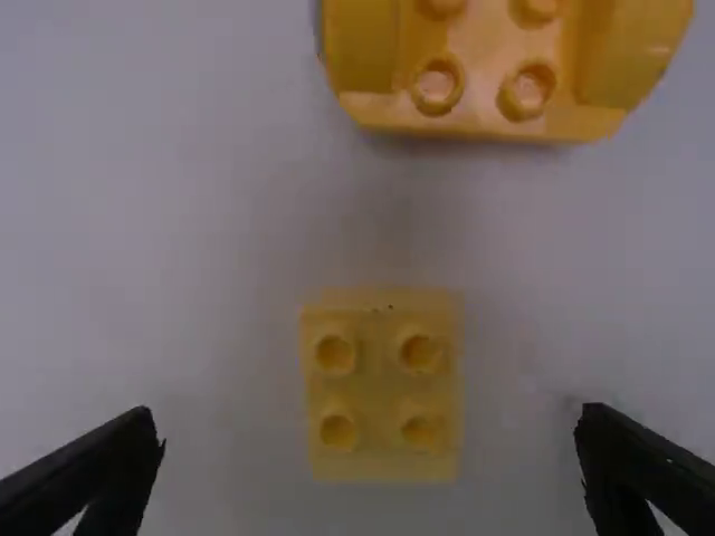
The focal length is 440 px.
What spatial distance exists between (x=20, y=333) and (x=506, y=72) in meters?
0.131

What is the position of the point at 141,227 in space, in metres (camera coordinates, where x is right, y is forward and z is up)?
(-0.055, 0.106, 0.011)

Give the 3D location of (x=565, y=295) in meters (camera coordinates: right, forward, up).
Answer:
(0.046, 0.101, -0.005)

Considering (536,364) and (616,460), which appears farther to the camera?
(536,364)

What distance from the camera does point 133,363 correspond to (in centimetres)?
11.3

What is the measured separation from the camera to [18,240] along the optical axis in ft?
0.357

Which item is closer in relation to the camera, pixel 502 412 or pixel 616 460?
pixel 616 460

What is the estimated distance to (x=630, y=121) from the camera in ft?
0.305

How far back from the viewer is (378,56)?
72 mm

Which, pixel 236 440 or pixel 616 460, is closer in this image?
pixel 616 460

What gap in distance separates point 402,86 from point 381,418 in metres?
0.066

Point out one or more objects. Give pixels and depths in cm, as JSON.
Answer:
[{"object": "block", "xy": [380, 385], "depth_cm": 9.2}]

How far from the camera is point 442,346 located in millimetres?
90

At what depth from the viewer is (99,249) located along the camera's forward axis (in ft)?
0.353

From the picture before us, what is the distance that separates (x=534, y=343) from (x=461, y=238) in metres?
0.031

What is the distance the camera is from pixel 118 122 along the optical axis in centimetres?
10.1

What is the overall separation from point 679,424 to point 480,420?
0.048m

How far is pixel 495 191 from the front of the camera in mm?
98
